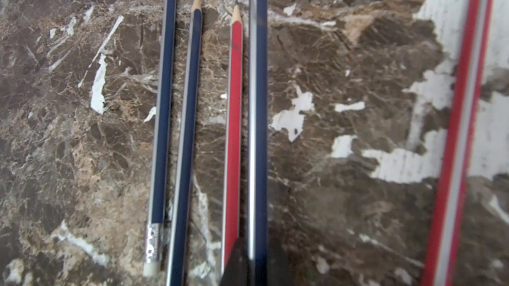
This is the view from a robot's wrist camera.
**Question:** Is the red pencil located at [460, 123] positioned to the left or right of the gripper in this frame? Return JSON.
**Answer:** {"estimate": "right"}

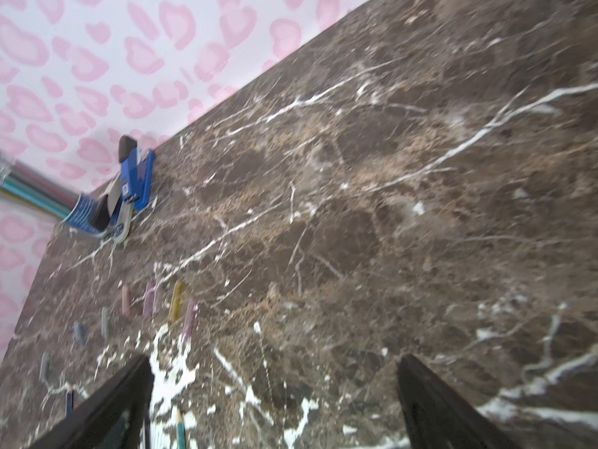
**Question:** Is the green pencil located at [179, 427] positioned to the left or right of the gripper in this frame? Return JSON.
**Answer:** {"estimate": "left"}

